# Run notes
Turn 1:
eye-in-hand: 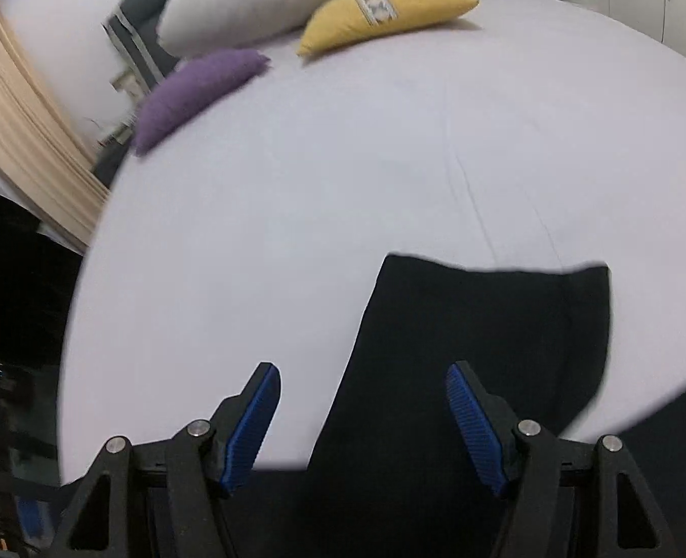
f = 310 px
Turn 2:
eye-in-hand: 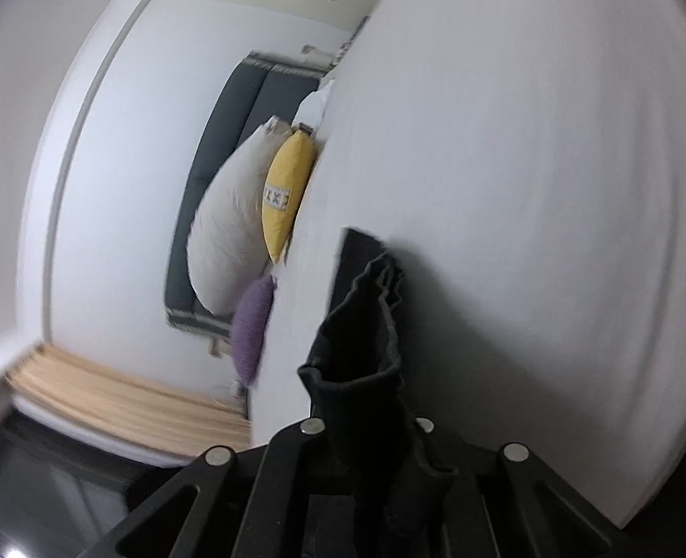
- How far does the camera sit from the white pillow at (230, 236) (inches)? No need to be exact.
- About 56 in.
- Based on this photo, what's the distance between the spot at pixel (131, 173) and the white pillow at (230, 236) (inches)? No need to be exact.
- Around 57 in, point to point.
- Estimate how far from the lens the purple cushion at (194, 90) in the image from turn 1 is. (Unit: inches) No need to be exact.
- About 23 in from the camera.
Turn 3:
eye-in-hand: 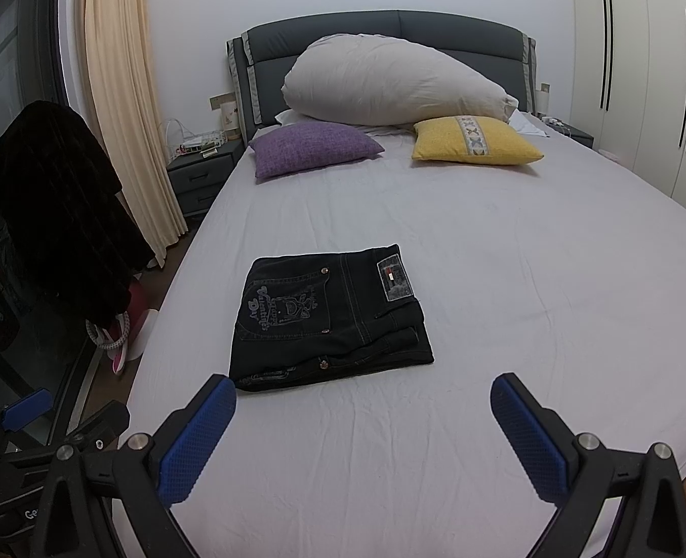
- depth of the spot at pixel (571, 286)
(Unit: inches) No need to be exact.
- About 18 in.
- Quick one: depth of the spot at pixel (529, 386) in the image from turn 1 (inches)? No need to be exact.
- Approximately 6 in.
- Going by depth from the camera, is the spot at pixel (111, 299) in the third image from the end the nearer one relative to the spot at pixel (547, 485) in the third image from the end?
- No.
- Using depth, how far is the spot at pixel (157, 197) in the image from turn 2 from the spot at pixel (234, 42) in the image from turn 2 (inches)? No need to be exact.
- 56 in or so.
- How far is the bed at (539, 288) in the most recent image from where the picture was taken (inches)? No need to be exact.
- About 18 in.
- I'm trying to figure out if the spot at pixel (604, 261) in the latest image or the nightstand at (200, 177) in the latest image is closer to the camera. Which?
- The spot at pixel (604, 261) in the latest image, by the look of it.
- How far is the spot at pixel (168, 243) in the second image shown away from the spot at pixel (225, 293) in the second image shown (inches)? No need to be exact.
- Estimated: 42 in.
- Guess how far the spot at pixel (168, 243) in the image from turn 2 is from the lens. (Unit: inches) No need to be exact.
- The spot at pixel (168, 243) in the image from turn 2 sits about 88 in away.
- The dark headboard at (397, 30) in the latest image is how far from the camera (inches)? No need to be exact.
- About 66 in.
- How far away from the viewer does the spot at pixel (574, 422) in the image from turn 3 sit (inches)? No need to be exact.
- It's roughly 10 in from the lens.
